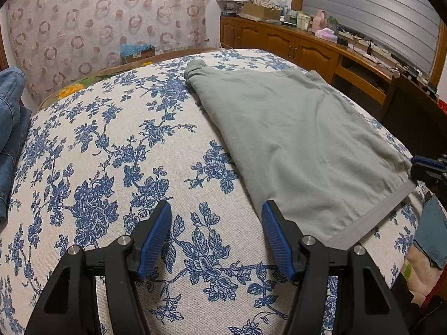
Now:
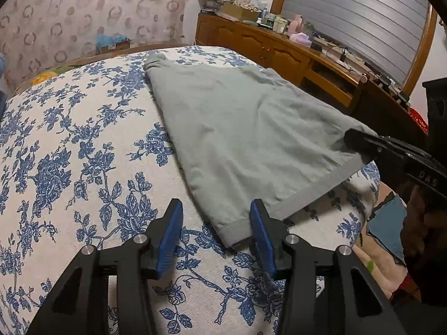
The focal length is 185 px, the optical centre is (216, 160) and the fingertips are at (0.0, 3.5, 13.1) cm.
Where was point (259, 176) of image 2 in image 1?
[333, 196]
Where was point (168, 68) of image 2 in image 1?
[212, 76]
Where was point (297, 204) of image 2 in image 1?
[367, 225]
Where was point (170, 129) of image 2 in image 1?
[229, 147]
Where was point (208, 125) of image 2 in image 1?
[271, 140]
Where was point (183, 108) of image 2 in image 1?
[240, 121]
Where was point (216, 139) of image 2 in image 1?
[284, 158]
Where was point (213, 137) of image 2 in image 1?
[281, 155]
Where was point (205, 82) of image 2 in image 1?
[255, 89]
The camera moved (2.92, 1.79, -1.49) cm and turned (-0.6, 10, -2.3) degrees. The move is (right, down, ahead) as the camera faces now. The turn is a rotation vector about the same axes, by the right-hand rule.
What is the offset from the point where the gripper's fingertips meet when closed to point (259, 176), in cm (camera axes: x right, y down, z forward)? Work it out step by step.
Same point in image 1: (333, 196)
Lens distortion: too large to triangulate
Estimated depth ≈ 14.7 cm
Right of the camera = (x − centre x) × depth ÷ focal length = (259 − 216) × 14.7 ÷ 185 = 3.4 cm
Down from the camera = (y − centre y) × depth ÷ focal length = (176 − 160) × 14.7 ÷ 185 = 1.3 cm
From the fingertips = (right, down, depth) − fingertips = (3.4, 1.3, 14.7) − (0.0, 3.5, 13.1) = (3.4, -2.2, 1.6) cm
If I closed now, would that point be between the fingertips? no
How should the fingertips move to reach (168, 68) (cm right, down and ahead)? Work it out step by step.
Same point in image 1: (212, 76)
Lens distortion: too large to triangulate
Estimated depth ≈ 24.3 cm
Right of the camera ≈ -7.1 cm
Down from the camera ≈ -13.5 cm
From the fingertips = (right, down, depth) − fingertips = (-7.1, -13.5, 24.3) − (0.0, 3.5, 13.1) = (-7.1, -17.0, 11.2) cm
If I closed now, would that point be between the fingertips? no
